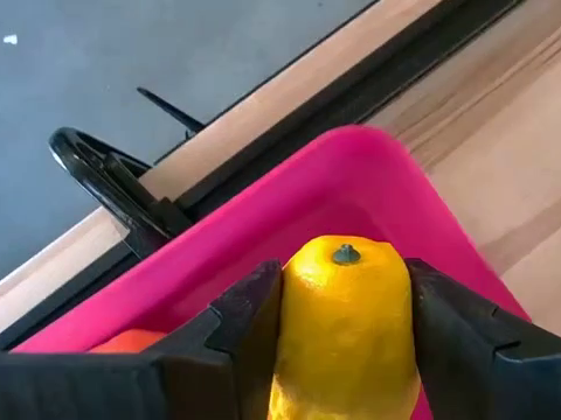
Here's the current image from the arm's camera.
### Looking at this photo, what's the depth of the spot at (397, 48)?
0.162 meters

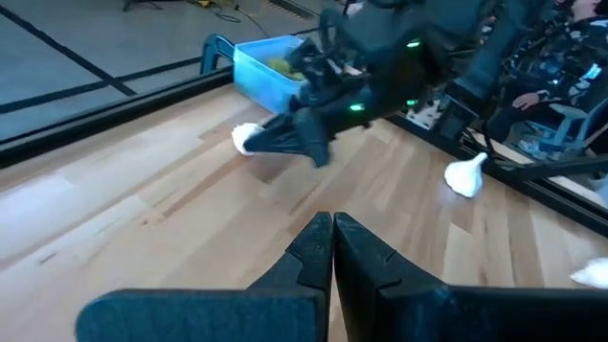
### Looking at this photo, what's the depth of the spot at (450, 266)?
0.361 meters

